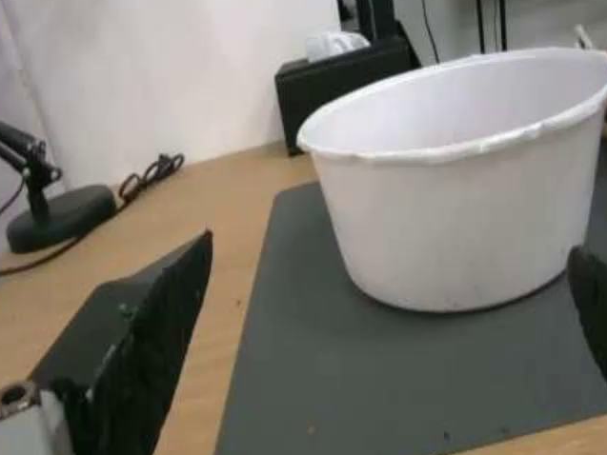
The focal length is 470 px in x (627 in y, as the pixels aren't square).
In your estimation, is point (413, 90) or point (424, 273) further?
point (413, 90)

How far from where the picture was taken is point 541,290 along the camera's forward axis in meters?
0.285

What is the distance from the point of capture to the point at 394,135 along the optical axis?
0.434 meters

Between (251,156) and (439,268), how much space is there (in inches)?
21.73

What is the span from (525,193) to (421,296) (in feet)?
0.260

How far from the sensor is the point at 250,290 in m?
0.405

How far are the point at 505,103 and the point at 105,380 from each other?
40.2 cm

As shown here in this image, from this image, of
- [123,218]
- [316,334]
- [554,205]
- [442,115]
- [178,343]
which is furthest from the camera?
[123,218]

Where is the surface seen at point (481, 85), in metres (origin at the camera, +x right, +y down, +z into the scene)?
(0.165, -0.099, 0.419)

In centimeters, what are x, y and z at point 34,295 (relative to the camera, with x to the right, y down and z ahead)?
(-28.8, 5.6, 52.7)

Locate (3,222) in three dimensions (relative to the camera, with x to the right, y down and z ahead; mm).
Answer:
(-527, -5, 874)

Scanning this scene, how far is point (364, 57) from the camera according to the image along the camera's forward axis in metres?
0.681

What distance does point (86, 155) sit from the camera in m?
0.873

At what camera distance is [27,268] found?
0.598m

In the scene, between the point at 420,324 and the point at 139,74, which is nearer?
the point at 420,324

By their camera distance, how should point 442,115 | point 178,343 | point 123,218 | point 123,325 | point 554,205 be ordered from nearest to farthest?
1. point 123,325
2. point 178,343
3. point 554,205
4. point 442,115
5. point 123,218

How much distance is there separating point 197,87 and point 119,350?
78.1 cm

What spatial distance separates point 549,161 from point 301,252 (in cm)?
23.5

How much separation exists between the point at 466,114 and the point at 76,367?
407 mm

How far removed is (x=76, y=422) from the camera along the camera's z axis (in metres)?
0.077

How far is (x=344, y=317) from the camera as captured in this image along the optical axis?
0.327 metres

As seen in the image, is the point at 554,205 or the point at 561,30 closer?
the point at 554,205

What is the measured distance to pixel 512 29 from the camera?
2885mm
